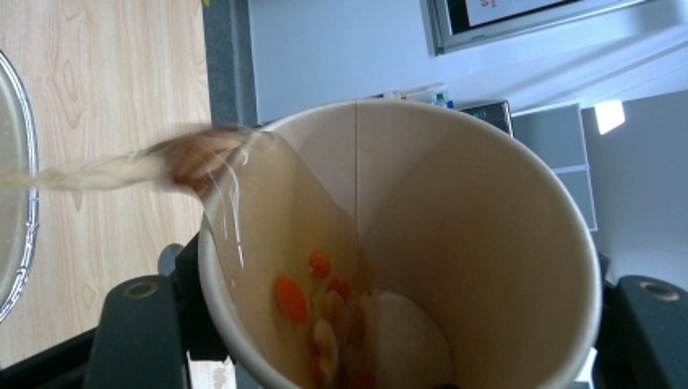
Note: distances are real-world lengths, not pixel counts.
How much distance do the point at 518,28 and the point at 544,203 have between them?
150.7 cm

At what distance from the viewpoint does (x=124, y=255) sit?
332mm

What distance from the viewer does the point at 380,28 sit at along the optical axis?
4.812 ft

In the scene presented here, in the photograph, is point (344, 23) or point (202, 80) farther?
point (344, 23)

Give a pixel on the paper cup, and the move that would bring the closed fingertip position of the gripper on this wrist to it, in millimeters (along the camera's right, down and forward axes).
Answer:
(455,243), offset (28, 8, 2)

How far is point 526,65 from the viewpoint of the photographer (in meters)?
1.345

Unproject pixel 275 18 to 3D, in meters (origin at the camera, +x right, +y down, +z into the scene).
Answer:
(-0.312, -0.824, 1.630)

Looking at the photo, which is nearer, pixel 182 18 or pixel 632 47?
pixel 182 18

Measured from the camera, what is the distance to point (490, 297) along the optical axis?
98 millimetres

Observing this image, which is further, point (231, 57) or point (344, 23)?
point (231, 57)

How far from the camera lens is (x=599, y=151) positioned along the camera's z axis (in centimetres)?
198.4

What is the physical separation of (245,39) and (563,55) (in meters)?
1.359

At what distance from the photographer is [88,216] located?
0.305 meters

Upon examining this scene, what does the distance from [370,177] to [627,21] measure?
1.584 metres

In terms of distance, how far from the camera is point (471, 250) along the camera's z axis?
0.352 ft

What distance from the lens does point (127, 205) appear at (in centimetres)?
34.3

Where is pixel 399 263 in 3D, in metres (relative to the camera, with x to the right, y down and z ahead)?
(0.023, 0.027, 0.141)

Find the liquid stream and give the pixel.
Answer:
(112, 169)

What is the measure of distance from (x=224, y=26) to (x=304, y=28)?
1.236 feet
